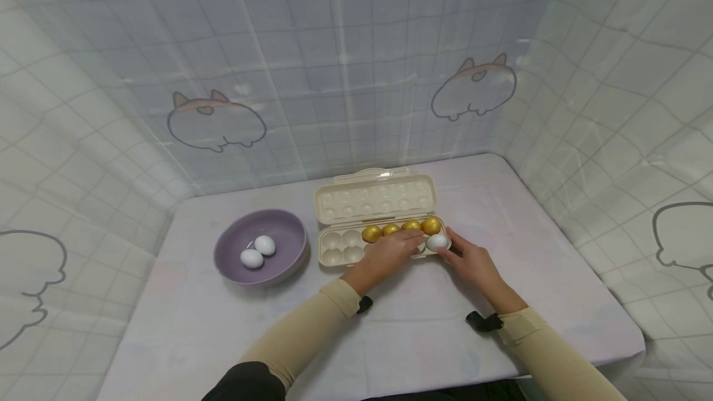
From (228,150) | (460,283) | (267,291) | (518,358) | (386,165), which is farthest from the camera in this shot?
(386,165)

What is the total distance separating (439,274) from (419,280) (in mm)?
48

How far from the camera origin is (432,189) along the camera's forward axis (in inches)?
25.51

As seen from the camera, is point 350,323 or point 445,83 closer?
point 350,323

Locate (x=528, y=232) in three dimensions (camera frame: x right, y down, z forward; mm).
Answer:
(388, 86, 620)

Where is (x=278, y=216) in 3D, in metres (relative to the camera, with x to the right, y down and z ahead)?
(-0.214, 0.042, 0.629)

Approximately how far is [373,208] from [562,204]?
0.443m

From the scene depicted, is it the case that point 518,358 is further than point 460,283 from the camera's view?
No

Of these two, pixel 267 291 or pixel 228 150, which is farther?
pixel 228 150

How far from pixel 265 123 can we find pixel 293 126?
0.066 meters

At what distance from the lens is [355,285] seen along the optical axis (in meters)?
0.472

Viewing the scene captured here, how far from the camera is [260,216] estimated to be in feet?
2.033

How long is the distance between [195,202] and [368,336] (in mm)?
671

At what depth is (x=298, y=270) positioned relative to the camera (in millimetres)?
594

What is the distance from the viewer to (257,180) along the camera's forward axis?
77.9cm

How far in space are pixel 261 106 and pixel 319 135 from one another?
0.149 m

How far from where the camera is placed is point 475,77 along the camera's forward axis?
585 millimetres

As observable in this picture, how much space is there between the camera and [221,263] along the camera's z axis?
0.569m

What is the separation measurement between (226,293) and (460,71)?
75.9 cm

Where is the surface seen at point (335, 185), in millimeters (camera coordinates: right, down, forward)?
(-76, -41, 644)

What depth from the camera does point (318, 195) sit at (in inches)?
25.36

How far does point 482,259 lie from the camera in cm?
51.2

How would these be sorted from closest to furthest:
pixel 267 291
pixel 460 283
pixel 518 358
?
pixel 518 358
pixel 460 283
pixel 267 291
